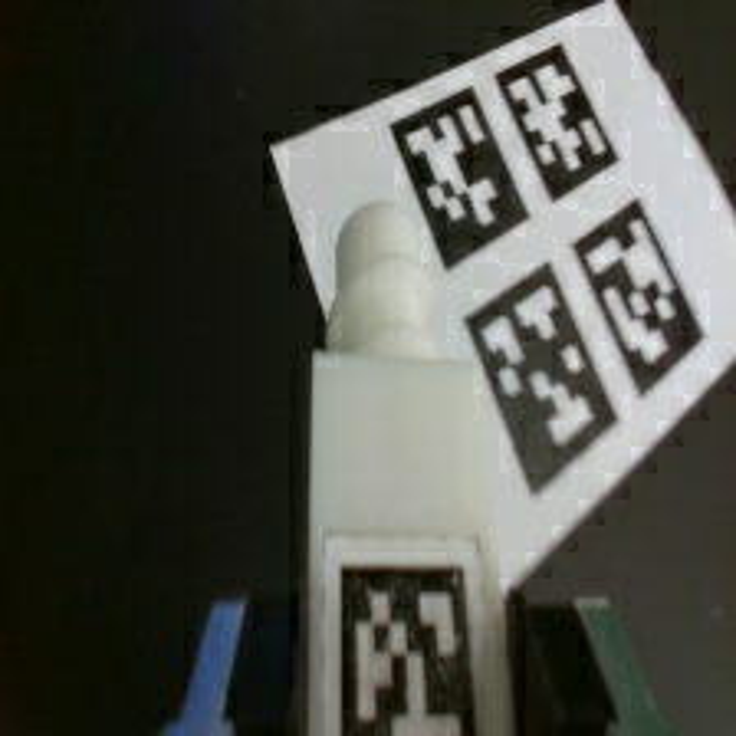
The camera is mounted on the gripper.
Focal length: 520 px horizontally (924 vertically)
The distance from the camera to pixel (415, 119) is 22.8cm.
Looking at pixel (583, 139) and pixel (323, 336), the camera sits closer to pixel (323, 336).
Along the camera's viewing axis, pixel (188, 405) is 16.8cm out.
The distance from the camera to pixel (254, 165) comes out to 20.2cm.
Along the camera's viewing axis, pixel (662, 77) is 28.3cm out.
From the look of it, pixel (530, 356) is 20.5cm from the camera.
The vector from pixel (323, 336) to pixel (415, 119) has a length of 7.9cm.
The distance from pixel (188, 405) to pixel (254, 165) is 6.3cm.
